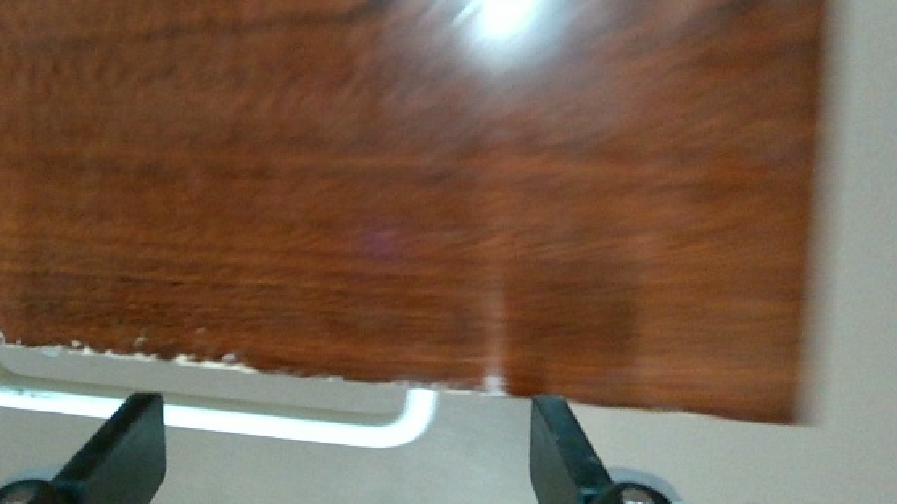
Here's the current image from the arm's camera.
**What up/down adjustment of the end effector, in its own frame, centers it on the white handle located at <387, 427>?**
Down by 2.7 cm.

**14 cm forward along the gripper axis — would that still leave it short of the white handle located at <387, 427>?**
No.

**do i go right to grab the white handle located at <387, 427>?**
Yes.

